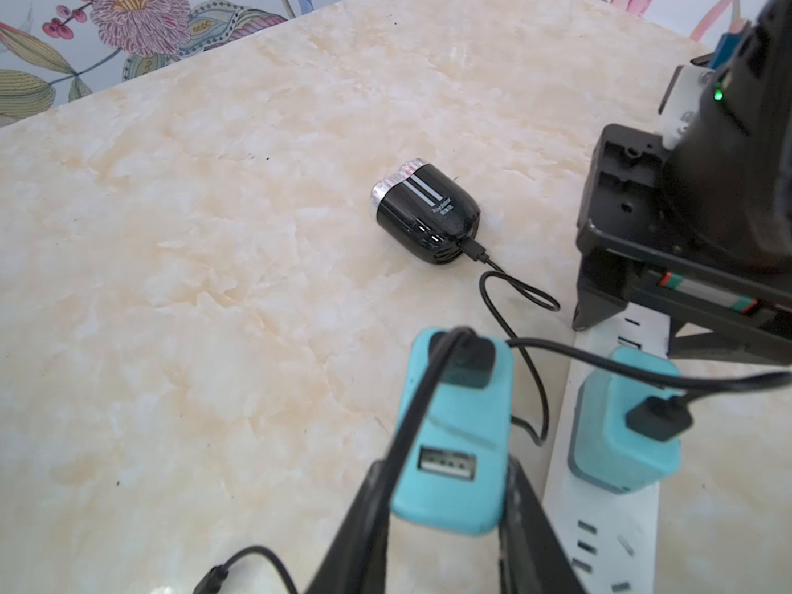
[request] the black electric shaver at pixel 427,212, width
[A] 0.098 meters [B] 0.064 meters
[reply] B
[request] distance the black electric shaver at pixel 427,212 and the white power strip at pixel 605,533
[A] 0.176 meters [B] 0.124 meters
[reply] A
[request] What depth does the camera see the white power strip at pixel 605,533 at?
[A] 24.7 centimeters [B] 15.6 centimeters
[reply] B
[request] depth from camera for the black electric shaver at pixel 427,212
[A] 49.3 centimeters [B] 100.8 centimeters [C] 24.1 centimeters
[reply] C
